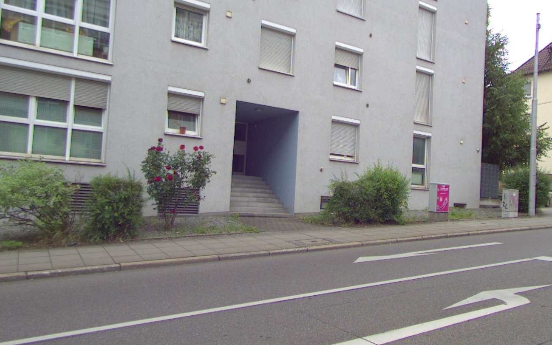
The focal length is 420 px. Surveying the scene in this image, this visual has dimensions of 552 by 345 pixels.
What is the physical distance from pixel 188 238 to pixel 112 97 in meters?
4.90

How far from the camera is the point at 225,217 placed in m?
12.9

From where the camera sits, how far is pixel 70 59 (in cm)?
1115

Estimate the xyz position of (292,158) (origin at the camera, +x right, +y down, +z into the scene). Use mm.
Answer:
(580, -491, 15059)

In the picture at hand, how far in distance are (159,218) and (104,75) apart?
13.6ft

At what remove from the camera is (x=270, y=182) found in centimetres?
1631

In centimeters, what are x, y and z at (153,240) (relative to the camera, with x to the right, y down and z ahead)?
(-272, 145, 930)

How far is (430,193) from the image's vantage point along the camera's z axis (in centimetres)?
1467

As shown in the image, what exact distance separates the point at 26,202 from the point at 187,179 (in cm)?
393

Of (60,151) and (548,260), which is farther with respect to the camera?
(60,151)

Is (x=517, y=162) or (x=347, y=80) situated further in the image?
(x=517, y=162)

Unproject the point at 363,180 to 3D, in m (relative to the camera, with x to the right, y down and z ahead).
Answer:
(2.69, 0.25, 12.91)

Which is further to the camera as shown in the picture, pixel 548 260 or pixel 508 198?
pixel 508 198

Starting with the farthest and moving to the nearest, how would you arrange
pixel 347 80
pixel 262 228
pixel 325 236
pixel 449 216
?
pixel 347 80 > pixel 449 216 > pixel 262 228 > pixel 325 236

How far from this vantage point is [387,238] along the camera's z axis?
1077 centimetres

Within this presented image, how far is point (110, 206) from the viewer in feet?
30.5

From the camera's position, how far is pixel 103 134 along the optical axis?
38.5 ft

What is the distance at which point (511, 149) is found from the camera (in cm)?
2122

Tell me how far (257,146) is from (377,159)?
4.94 meters

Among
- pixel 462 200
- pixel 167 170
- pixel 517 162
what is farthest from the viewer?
pixel 517 162

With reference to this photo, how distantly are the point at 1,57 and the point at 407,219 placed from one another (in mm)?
12488

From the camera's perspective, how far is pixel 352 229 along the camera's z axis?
11.6 meters

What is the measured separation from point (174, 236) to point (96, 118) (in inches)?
177
